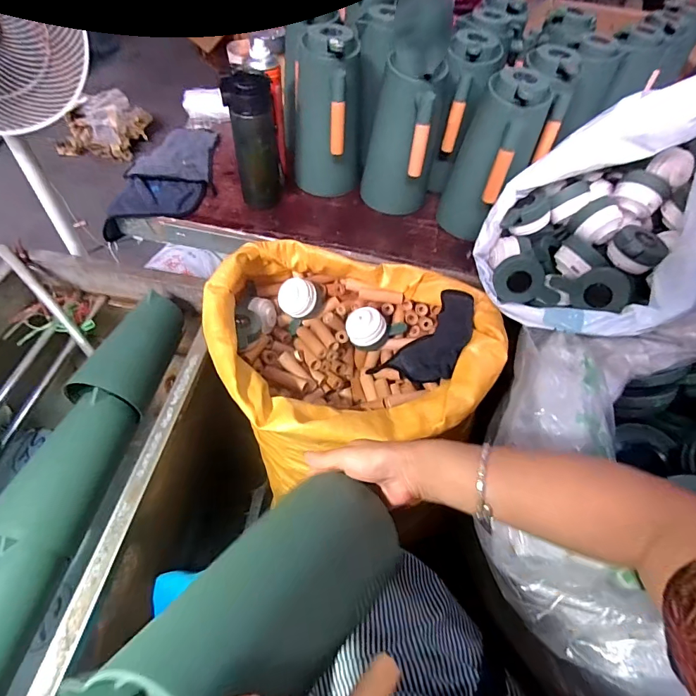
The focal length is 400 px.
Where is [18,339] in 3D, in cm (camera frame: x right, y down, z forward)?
(-68.4, -1.7, 82.5)

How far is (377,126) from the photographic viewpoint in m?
0.70

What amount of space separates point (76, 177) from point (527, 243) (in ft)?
7.42

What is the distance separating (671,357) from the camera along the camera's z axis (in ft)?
1.93

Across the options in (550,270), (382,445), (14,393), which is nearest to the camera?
(382,445)

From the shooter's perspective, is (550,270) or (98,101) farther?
(98,101)

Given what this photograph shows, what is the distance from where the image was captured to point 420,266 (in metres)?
0.71

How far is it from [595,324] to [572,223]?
0.21 meters

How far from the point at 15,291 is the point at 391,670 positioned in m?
1.01

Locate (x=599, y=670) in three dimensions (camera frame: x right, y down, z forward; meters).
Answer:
(0.248, 0.319, 0.393)

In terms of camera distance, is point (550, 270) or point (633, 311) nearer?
point (633, 311)

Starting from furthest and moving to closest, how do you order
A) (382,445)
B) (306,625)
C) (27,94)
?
1. (27,94)
2. (382,445)
3. (306,625)

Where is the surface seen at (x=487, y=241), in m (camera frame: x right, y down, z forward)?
(0.232, -0.177, 0.662)

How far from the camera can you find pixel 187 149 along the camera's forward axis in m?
0.85

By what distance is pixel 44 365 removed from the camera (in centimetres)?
84.1

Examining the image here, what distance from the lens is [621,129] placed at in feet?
1.95

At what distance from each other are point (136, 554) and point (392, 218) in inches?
33.01

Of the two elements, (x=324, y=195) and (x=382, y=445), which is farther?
(x=324, y=195)

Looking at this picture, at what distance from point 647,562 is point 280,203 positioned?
74.9 centimetres

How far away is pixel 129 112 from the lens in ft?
6.59

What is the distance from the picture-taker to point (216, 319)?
605 mm

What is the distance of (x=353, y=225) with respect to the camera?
77.1 centimetres

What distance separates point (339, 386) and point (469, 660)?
1.370 feet
